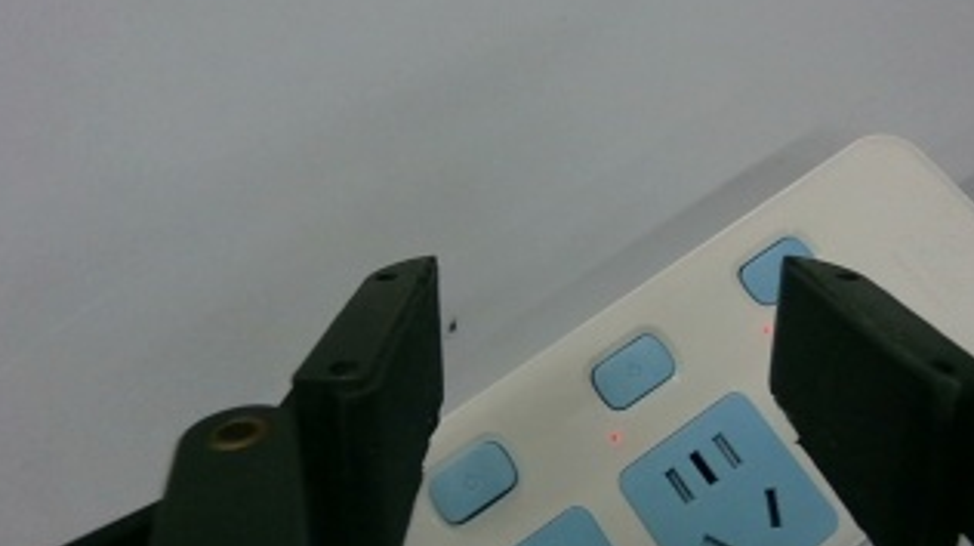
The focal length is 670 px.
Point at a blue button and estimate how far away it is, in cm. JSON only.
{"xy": [633, 371], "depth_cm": 15.0}
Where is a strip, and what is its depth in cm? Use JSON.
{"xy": [923, 214], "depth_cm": 16.0}
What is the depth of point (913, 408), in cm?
7.2
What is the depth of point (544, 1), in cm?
22.7
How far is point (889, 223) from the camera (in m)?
0.16
